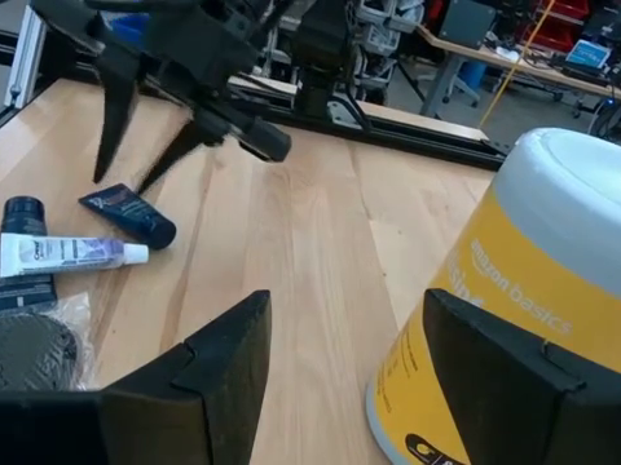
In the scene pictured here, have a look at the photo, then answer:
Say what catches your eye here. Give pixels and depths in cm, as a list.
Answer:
- white tube [70, 252]: 31.7 cm

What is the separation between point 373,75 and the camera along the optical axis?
2196 mm

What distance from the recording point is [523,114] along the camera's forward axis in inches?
154.07

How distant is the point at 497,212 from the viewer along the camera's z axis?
7.67 inches

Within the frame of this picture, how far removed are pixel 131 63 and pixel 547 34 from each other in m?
4.33

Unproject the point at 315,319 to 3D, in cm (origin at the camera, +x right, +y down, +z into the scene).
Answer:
(0.4, 7.5, 35.8)

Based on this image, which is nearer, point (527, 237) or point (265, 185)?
point (527, 237)

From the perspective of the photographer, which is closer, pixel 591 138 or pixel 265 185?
pixel 591 138

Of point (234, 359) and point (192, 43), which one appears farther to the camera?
point (192, 43)

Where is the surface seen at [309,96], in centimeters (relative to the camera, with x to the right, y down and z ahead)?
(-0.1, -20.5, 63.0)

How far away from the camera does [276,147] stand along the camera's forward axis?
303 mm

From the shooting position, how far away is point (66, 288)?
315mm

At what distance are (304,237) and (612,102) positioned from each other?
2993mm

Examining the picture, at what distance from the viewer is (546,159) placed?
0.583ft

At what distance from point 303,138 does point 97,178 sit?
372mm

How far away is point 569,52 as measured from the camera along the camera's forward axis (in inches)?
95.94

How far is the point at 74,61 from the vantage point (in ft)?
1.89

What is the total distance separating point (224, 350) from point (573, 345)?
168 mm
